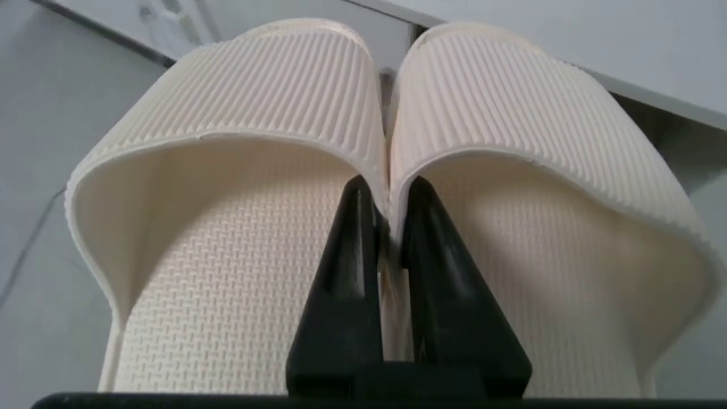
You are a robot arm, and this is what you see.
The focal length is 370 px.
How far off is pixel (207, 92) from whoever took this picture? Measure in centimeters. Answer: 13.4 centimeters
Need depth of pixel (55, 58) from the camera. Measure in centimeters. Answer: 155.8 centimeters
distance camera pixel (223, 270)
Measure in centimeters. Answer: 13.5 centimeters
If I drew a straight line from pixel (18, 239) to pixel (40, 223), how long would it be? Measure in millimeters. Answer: 75 millimeters
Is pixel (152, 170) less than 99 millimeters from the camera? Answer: no
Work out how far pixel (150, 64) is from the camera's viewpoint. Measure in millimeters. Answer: 1504 millimeters
